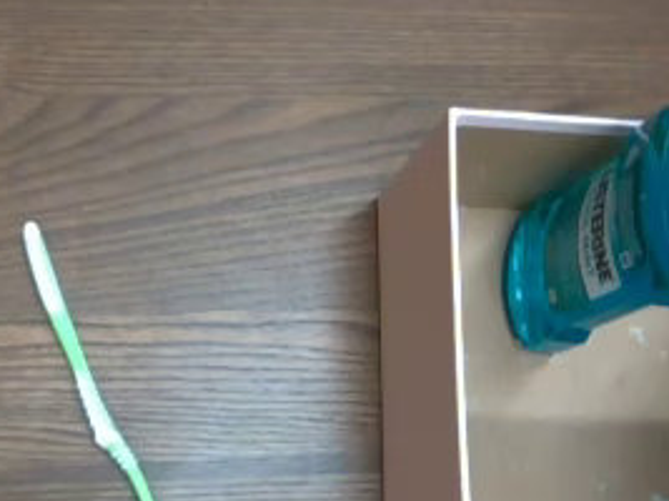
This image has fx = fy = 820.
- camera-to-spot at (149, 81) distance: 43.5 cm
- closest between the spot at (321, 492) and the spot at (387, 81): The spot at (321, 492)
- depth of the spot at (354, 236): 43.5 cm
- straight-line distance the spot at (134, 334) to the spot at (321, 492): 12.0 cm
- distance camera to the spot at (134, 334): 39.1 cm
